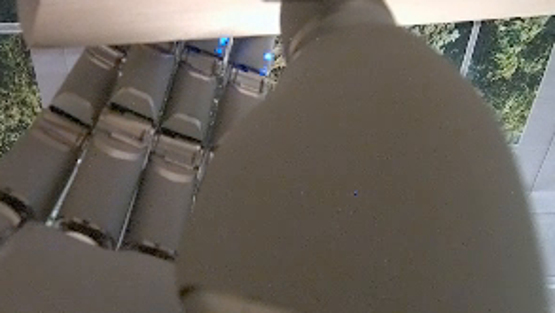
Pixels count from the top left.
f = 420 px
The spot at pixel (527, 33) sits 64 centimeters from the camera.
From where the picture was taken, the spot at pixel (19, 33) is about 51 centimeters away.
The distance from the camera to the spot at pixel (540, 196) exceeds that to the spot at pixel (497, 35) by 16 centimeters.
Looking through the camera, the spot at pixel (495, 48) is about 64 centimeters away.
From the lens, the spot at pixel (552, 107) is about 71 centimeters away.
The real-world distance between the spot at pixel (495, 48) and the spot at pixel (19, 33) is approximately 65 centimeters.
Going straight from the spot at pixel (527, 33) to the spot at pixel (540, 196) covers 28 centimeters.
